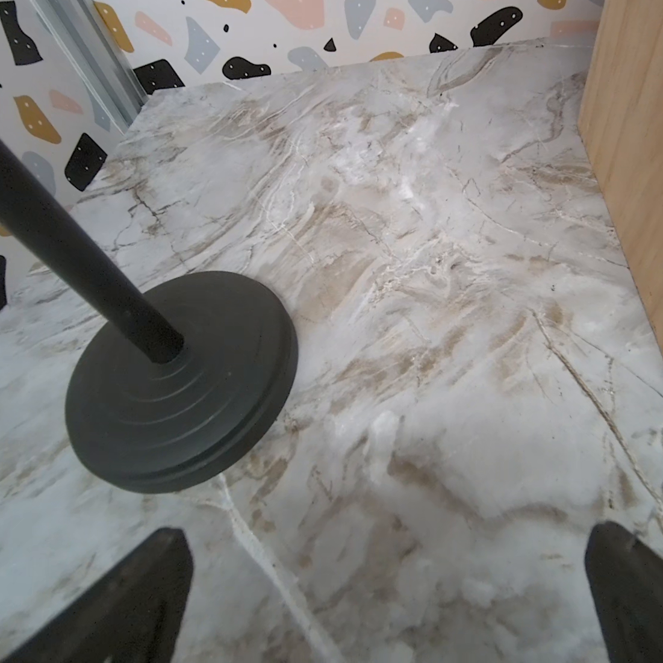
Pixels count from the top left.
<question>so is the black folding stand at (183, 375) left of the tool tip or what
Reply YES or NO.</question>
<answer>YES</answer>
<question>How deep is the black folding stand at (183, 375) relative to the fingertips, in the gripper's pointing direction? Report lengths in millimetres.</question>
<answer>99</answer>
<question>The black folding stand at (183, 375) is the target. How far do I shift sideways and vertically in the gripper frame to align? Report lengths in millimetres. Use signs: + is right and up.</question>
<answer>[-99, -23]</answer>
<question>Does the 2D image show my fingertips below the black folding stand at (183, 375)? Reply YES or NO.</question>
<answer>YES</answer>
